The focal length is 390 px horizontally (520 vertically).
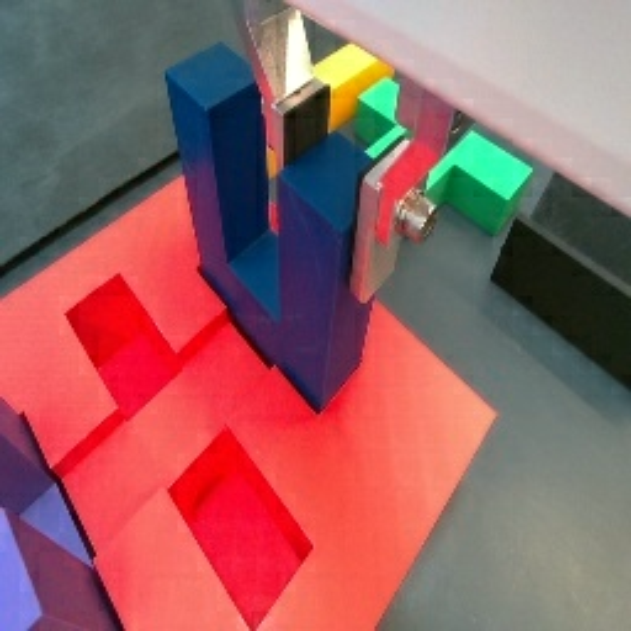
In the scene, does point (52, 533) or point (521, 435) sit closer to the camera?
point (52, 533)

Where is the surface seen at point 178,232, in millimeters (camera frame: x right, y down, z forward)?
(-83, -41, 248)

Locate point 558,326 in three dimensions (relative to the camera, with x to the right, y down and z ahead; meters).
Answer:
(0.181, 0.005, 0.277)

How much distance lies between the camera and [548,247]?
258mm

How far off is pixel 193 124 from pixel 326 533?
14.3 cm

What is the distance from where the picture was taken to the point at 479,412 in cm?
19.1

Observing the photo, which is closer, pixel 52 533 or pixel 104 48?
pixel 52 533

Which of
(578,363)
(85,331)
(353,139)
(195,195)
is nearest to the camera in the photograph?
(195,195)

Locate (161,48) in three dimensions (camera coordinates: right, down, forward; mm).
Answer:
(-137, -190, 358)

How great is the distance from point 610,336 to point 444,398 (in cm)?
14.4

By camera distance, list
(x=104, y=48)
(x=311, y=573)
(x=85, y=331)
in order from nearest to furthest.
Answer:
(x=311, y=573) < (x=85, y=331) < (x=104, y=48)

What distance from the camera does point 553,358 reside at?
0.270 meters

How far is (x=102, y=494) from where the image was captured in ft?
0.589

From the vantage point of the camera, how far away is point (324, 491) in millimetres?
172

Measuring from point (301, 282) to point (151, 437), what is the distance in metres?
0.101

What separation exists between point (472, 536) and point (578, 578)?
5.5cm

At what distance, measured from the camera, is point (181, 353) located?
0.686 ft

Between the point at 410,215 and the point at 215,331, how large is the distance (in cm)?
13.9

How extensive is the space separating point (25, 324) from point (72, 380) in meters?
0.045

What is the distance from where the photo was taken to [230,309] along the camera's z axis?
0.222 meters

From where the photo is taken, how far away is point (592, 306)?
0.253 metres

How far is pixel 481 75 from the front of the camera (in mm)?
64

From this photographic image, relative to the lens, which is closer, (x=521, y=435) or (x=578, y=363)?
(x=521, y=435)
